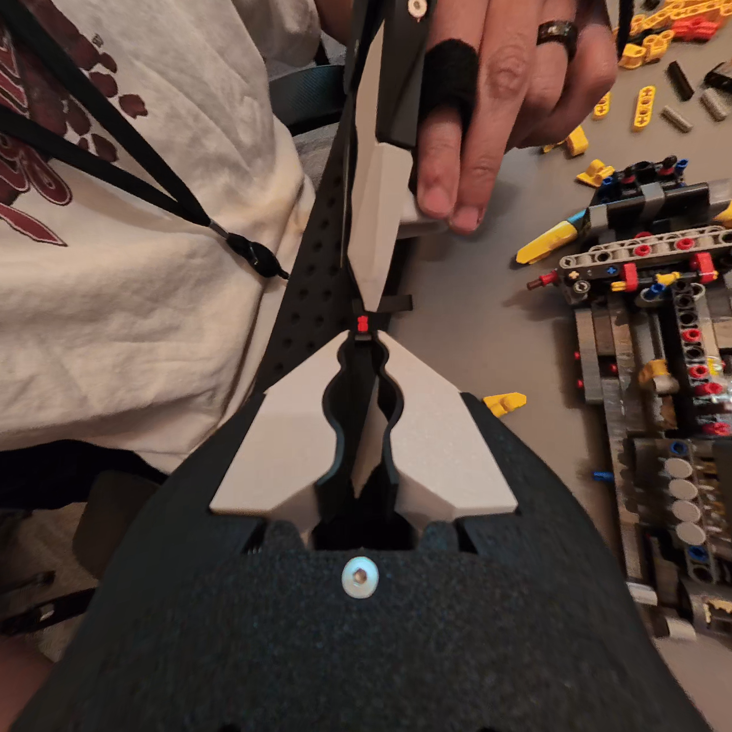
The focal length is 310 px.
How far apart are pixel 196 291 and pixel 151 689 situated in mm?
243

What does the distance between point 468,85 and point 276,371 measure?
0.655 ft

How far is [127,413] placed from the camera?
223mm

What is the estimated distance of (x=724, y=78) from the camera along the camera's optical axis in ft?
0.609

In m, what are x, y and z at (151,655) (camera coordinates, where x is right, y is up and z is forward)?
(-0.029, -0.039, 0.042)

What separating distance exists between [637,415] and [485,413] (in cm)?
12.5

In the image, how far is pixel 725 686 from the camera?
130 millimetres

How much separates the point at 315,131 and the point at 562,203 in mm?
342

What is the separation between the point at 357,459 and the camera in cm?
21.9

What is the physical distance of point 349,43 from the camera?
6.08 inches

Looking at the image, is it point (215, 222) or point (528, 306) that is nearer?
point (528, 306)

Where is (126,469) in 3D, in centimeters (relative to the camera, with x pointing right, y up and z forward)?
(-27.4, -11.8, 35.2)

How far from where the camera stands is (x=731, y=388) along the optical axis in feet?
0.462

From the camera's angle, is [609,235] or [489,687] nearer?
[489,687]

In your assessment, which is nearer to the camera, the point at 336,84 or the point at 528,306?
the point at 528,306

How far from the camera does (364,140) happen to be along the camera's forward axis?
0.123m

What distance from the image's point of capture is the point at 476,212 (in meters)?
0.137
